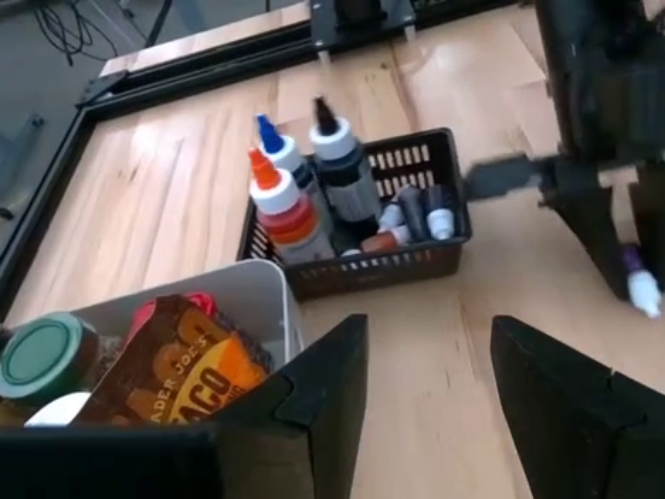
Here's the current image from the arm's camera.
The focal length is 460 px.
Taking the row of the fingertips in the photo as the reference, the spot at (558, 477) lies below it.
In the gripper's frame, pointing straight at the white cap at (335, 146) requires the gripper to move up.
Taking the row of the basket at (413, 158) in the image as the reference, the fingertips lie below it.
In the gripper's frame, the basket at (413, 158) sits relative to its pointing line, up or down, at 0.8 cm up.
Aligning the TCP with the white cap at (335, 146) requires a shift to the left.
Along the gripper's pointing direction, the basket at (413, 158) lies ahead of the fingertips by 26.0 cm.
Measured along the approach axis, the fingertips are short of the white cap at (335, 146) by 20.7 cm.
